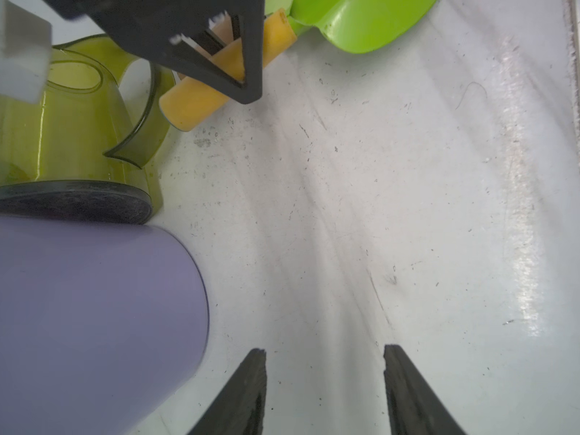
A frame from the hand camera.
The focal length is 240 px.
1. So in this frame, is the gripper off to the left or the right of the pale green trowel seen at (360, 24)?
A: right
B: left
B: left
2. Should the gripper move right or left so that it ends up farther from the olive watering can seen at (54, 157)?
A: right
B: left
A: right
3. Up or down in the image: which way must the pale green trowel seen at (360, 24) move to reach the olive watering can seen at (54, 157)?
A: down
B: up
A: down
